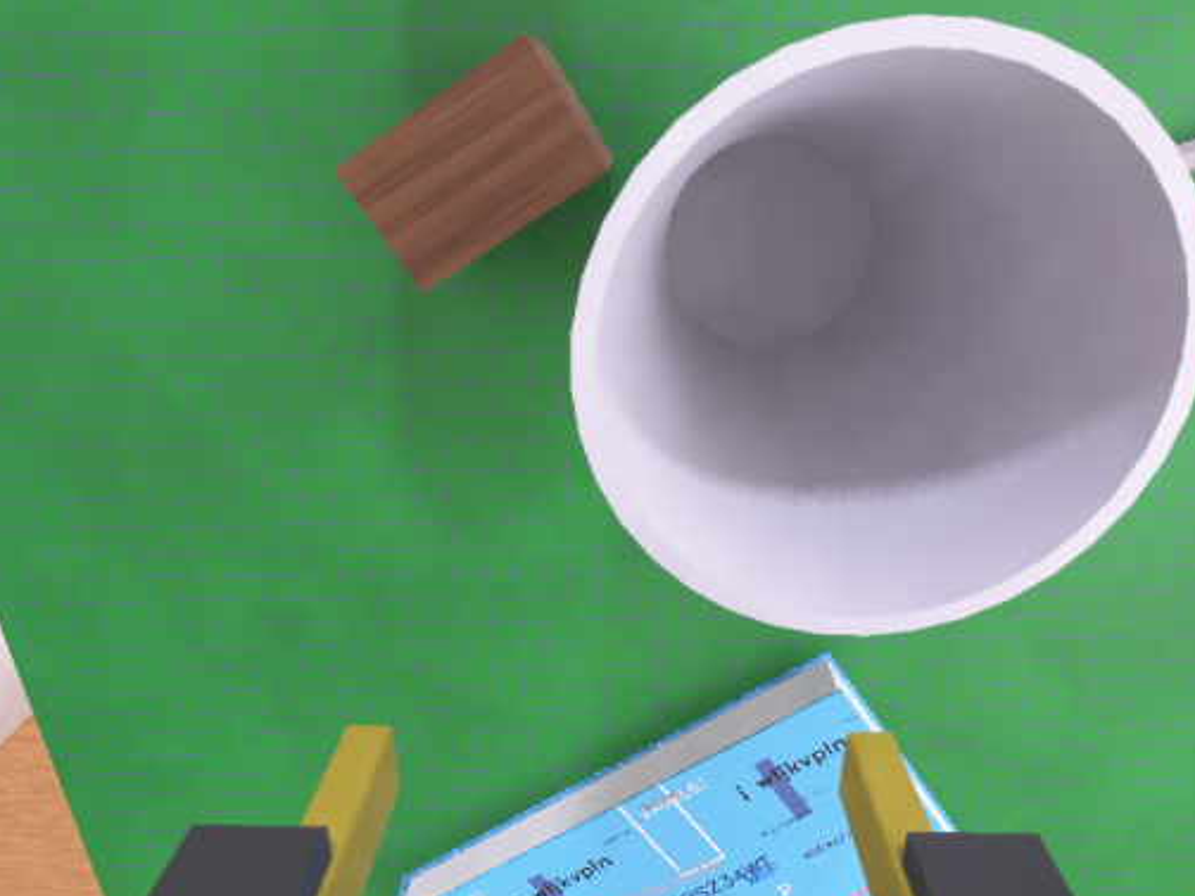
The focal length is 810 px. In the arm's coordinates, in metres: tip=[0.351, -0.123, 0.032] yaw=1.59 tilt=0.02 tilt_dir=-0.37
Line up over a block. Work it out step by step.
Block: pixel (476, 162)
Going straight down, the gripper lands at: (627, 504)
Offset right in the image ≈ -0.030 m
Offset up in the image ≈ 0.093 m
Image right, in the arm's axes = (cos(yaw), sin(yaw)) = (cos(1.59), sin(1.59)) = (-0.019, 1.000)
Image up, in the arm's axes = (-sin(yaw), cos(yaw)) = (-1.000, -0.019)
Move = offset right * image right + offset up * image up = -0.030 * (-0.019, 1.000) + 0.093 * (-1.000, -0.019) = (-0.092, -0.032) m
Target = tip + move = (0.351, -0.123) + (-0.092, -0.032) = (0.259, -0.155) m
Distance to move = sqrt((-0.092)^2 + (-0.032)^2) = 0.097 m
Already lined up (within 0.02 m)? 0.097 >= 0.02, so no
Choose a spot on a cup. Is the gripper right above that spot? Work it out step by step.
Cup: pixel (892, 324)
Going straight down, the gripper lands at: (627, 504)
Offset right in the image ≈ 0.058 m
Offset up in the image ≈ 0.061 m
Image right, in the arm's axes = (cos(yaw), sin(yaw)) = (cos(1.59), sin(1.59)) = (-0.019, 1.000)
Image up, in the arm's axes = (-sin(yaw), cos(yaw)) = (-1.000, -0.019)
Move = offset right * image right + offset up * image up = 0.058 * (-0.019, 1.000) + 0.061 * (-1.000, -0.019) = (-0.062, 0.057) m
Target = tip + move = (0.351, -0.123) + (-0.062, 0.057) = (0.289, -0.066) m
Distance to move = sqrt((-0.062)^2 + 0.057^2) = 0.084 m
Lined up (within 0.02 m)? 0.084 >= 0.02, so no
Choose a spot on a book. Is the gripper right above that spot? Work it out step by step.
Book: pixel (664, 866)
Going straight down, the gripper lands at: (627, 504)
Offset right in the image ≈ 0.015 m
Offset up in the image ≈ -0.119 m
Image right, in the arm's axes = (cos(yaw), sin(yaw)) = (cos(1.59), sin(1.59)) = (-0.019, 1.000)
Image up, in the arm's axes = (-sin(yaw), cos(yaw)) = (-1.000, -0.019)
Move = offset right * image right + offset up * image up = 0.015 * (-0.019, 1.000) + (-0.119) * (-1.000, -0.019) = (0.119, 0.017) m
Target = tip + move = (0.351, -0.123) + (0.119, 0.017) = (0.470, -0.106) m
Distance to move = sqrt(0.119^2 + 0.017^2) = 0.120 m
Lined up (within 0.02 m)? 0.120 >= 0.02, so no
